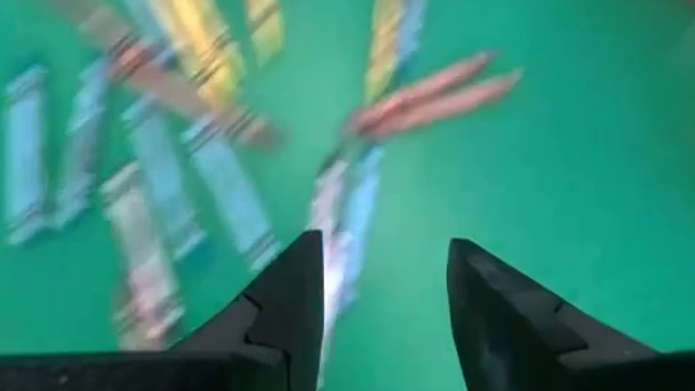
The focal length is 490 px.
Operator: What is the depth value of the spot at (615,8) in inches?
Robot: 12.4
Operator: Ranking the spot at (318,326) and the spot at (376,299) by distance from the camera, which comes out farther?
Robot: spot at (376,299)
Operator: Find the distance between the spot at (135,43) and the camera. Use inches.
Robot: 10.0
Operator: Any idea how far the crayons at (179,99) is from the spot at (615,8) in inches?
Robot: 11.0
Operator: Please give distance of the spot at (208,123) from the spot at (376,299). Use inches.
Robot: 5.0
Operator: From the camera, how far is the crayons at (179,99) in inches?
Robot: 10.1
